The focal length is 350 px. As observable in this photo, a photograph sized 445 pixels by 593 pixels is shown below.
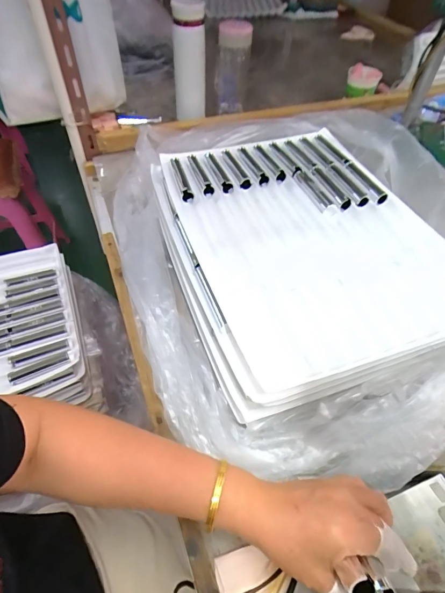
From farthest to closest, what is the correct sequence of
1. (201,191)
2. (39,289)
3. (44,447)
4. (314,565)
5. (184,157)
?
(39,289), (184,157), (201,191), (44,447), (314,565)

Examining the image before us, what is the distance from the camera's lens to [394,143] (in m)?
0.55

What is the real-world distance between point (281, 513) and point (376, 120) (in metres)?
0.60

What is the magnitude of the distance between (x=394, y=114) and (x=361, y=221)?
56.0 cm

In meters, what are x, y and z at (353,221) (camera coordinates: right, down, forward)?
(0.189, -0.108, 0.502)

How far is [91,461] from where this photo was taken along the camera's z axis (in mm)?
296

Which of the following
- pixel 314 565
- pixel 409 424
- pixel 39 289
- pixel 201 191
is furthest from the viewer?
pixel 39 289

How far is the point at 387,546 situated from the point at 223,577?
15.4 cm

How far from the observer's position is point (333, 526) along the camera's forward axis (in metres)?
0.26

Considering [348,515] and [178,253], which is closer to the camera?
[348,515]

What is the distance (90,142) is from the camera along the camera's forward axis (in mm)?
721

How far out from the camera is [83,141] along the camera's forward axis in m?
0.72

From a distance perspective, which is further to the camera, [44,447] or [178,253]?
[178,253]

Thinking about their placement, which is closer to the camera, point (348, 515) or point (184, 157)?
point (348, 515)

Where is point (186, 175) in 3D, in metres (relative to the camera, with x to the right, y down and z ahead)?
(-0.058, -0.193, 0.559)

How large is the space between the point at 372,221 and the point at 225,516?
42.3 cm

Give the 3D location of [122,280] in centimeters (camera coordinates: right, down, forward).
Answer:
(-14.8, -2.3, 51.8)

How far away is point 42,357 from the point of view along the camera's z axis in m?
0.57

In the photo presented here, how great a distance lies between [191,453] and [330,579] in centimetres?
14.2

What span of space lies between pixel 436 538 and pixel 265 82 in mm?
1111

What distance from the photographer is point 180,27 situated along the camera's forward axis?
2.230 feet

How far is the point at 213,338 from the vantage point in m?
0.43

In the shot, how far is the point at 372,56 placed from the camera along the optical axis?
1.16 m
